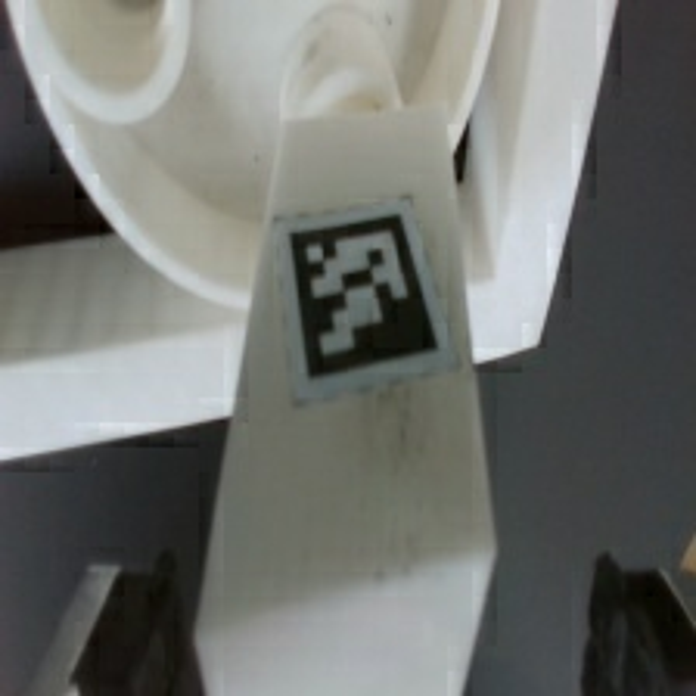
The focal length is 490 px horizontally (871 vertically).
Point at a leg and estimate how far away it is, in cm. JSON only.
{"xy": [358, 467], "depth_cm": 6.3}
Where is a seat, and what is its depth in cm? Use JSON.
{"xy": [172, 172], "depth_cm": 13.4}
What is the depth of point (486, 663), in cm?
31.3
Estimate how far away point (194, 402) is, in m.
0.144
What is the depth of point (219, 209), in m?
0.141
